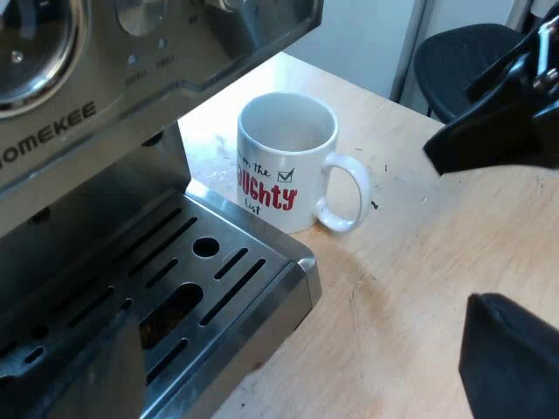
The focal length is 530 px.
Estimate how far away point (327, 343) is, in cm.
39.2
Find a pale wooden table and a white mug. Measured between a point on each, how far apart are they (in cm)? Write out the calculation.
Pale wooden table: pixel (410, 288), depth ≈ 43.4 cm
White mug: pixel (279, 175), depth ≈ 40.5 cm
Difference across the image ≈ 14.0 cm
Depth difference = 43.4 - 40.5 = 2.9 cm
Straight-line distance = √(difference across the image² + depth difference²) = √(14.0² + 2.9²) = 14.3 cm
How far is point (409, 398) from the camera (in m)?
0.37
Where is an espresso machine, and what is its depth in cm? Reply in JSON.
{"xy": [70, 113], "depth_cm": 15.2}
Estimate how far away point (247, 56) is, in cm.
21.1
